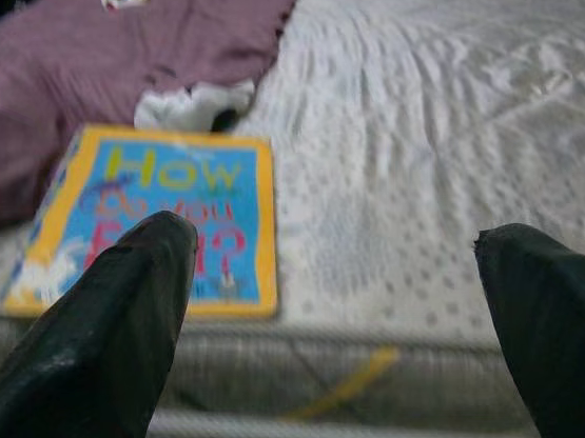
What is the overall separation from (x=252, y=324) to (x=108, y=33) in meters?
0.51

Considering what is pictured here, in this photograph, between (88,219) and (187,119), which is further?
(187,119)

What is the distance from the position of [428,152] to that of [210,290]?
0.26 m

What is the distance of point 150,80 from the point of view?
0.48 metres

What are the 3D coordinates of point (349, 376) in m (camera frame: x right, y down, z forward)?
(0.036, 0.100, 0.273)

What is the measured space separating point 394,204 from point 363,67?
0.28 meters

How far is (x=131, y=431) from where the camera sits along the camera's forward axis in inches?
2.78

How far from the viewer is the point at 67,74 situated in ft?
1.32

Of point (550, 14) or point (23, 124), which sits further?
point (550, 14)

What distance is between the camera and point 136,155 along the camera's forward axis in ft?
1.24

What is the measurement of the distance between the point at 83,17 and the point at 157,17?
0.11 meters

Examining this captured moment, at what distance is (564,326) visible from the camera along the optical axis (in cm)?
6.8

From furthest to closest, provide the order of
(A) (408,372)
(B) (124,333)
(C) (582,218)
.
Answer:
(C) (582,218) → (A) (408,372) → (B) (124,333)

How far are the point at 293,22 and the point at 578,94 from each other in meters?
0.42

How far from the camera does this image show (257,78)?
1.713 feet

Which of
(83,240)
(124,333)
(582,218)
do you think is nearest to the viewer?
(124,333)

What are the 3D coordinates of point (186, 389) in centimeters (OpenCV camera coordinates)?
(-7.0, 11.2, 28.6)

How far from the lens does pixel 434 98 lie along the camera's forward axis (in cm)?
51.1

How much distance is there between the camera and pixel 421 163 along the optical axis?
415 millimetres

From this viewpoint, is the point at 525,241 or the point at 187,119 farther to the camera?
the point at 187,119

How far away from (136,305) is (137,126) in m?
0.37

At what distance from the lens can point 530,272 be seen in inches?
3.06

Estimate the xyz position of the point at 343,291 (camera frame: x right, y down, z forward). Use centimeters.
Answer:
(3.6, 5.1, 30.4)
